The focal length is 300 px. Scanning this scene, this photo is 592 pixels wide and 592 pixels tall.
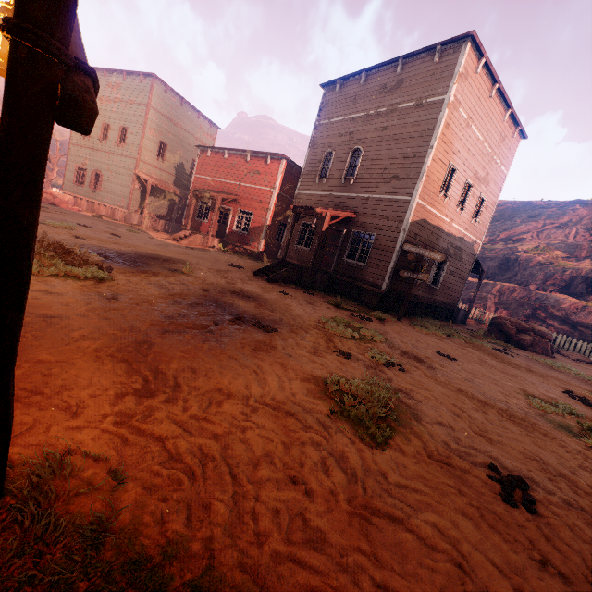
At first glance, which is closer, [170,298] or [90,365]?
[90,365]

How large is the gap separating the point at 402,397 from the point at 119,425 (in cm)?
390

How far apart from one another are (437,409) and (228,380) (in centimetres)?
328

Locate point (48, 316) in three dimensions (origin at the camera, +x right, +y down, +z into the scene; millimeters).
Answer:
(-3300, 278, 3947)

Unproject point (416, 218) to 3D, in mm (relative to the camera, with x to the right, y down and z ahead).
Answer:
(5149, -3294, 12625)

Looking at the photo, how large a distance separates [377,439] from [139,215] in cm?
2512

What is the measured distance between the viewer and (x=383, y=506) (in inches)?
92.1

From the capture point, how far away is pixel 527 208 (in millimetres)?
49531

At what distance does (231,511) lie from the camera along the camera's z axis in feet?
6.40

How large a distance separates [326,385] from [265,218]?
16687mm

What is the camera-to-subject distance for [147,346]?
391cm

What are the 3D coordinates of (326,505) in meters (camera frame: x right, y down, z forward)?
(0.23, 1.58, 2.23)

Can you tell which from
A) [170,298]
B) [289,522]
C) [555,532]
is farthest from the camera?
[170,298]

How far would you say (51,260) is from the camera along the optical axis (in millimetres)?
5945

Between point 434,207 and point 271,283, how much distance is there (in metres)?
8.00

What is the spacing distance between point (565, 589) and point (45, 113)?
13.7 feet

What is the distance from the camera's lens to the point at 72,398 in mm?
2549

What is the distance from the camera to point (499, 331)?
1575cm

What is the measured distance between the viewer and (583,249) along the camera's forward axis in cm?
3212

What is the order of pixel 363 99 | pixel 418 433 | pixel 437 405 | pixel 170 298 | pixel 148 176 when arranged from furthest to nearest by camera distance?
1. pixel 148 176
2. pixel 363 99
3. pixel 170 298
4. pixel 437 405
5. pixel 418 433

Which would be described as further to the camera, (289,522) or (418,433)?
(418,433)

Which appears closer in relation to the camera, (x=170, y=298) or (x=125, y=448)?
(x=125, y=448)

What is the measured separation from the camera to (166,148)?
24.8m
